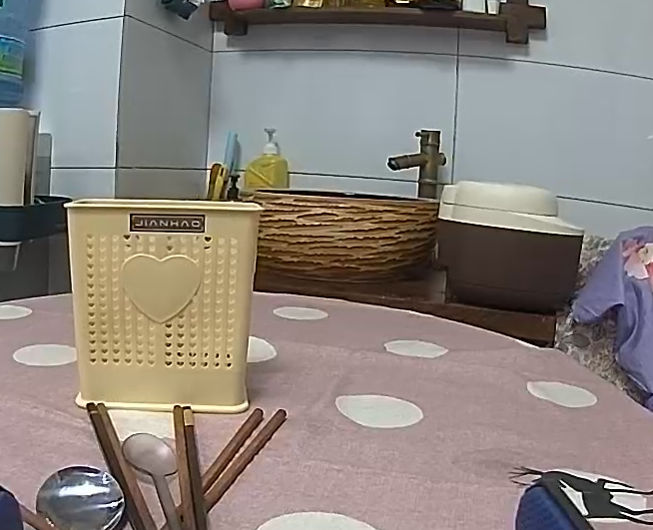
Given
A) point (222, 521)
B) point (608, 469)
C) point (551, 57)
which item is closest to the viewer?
point (222, 521)

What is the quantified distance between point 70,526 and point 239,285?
21.8 centimetres

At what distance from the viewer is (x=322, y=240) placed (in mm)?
1006

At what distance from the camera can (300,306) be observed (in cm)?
84.5

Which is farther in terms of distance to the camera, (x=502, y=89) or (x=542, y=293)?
(x=502, y=89)

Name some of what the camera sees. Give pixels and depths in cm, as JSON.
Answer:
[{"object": "polished metal spoons", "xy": [79, 504], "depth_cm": 27.1}, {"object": "cream perforated plastic holder", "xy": [164, 307], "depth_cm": 43.1}]

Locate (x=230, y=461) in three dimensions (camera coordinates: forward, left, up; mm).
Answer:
(369, 60, -123)

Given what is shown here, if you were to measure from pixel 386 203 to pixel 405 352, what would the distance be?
0.408 metres

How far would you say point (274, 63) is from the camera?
1.423 metres

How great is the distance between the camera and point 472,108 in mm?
1334

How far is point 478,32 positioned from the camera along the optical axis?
51.33 inches

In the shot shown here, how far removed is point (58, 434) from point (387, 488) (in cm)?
22.3

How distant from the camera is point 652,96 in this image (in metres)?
1.229

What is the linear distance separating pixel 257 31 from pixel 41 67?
0.535m

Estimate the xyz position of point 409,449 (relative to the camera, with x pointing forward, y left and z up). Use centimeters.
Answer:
(40.9, -5.9, -12.6)

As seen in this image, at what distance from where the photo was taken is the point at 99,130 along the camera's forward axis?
1108 millimetres

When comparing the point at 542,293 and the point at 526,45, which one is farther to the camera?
the point at 526,45

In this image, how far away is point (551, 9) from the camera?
1258mm
